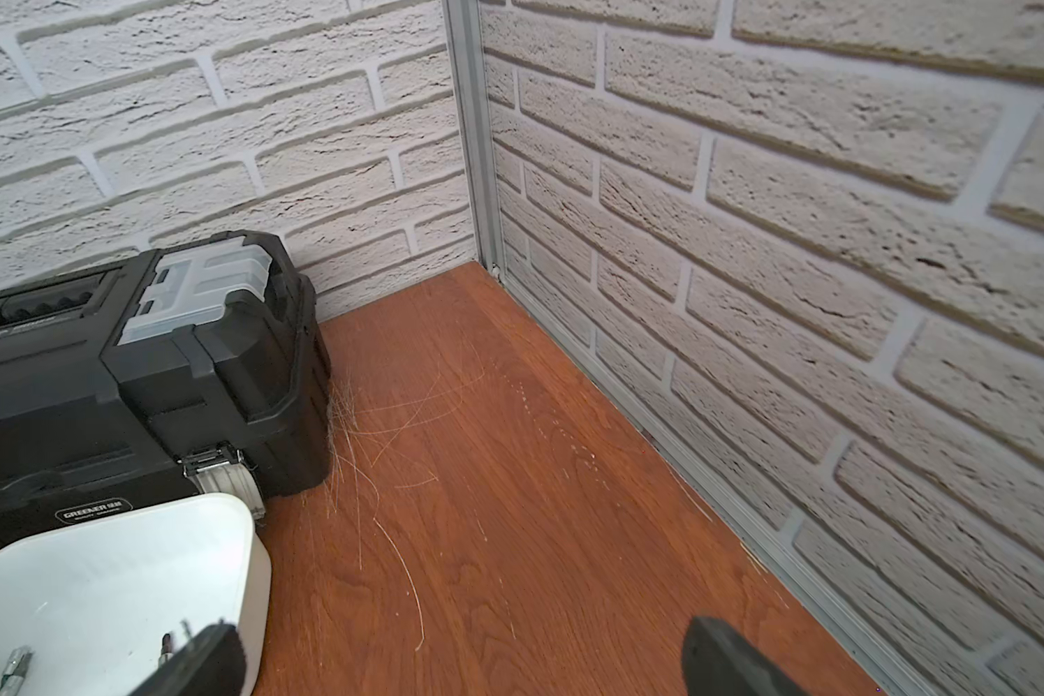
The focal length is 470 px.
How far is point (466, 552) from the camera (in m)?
0.389
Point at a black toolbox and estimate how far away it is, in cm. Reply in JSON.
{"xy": [123, 385], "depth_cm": 34.0}
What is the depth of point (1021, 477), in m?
0.223
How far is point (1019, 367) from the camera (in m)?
0.206
